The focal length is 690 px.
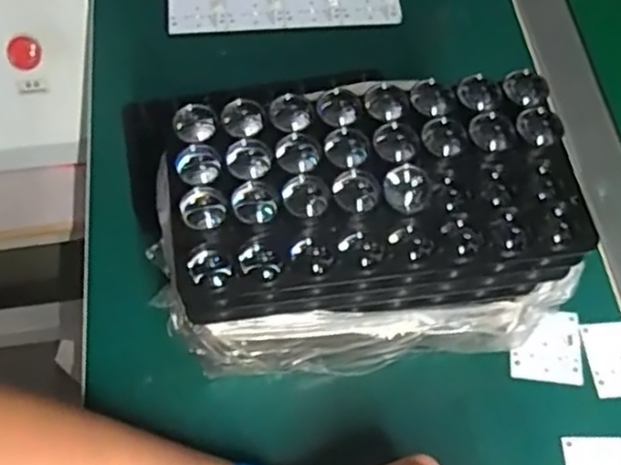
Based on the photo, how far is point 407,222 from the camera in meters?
0.326

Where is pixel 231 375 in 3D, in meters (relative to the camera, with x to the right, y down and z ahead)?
(-0.049, 0.089, 0.428)

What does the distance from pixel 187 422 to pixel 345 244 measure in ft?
0.588

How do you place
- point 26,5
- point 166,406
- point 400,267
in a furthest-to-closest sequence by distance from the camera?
1. point 26,5
2. point 166,406
3. point 400,267

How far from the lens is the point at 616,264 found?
0.467m

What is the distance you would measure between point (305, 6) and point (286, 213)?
0.277 m

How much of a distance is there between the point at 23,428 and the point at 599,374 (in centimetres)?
34.4

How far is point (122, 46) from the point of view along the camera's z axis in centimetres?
52.3

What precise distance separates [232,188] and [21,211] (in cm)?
54.4

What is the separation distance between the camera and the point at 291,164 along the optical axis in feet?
1.065

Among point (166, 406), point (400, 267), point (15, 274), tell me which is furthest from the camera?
point (15, 274)

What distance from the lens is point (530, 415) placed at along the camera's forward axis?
16.98 inches

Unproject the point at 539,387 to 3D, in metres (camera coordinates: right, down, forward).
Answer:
(0.142, 0.096, 0.437)

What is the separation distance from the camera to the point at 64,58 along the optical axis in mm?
626

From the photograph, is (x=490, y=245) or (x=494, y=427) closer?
(x=490, y=245)

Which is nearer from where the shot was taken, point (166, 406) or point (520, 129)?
point (520, 129)

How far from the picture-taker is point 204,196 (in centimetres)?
31.2

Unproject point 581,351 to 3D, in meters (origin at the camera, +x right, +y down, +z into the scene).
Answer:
(0.171, 0.075, 0.446)

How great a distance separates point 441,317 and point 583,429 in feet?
0.432

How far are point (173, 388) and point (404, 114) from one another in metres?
0.221

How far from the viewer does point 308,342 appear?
0.361 meters

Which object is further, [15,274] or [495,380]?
[15,274]

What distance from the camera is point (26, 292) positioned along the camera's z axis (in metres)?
1.188
